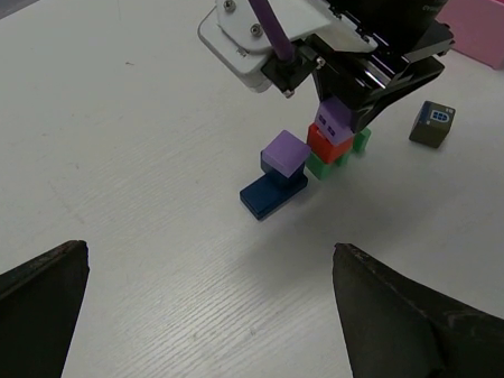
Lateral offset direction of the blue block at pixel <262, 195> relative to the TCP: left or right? Right.
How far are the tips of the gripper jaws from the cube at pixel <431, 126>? 13.3 inches.
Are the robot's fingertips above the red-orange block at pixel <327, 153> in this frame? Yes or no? No.
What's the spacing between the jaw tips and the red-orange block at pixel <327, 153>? 10.2 inches.
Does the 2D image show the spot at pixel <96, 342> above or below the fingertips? Below.
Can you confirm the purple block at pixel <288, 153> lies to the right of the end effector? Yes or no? Yes.
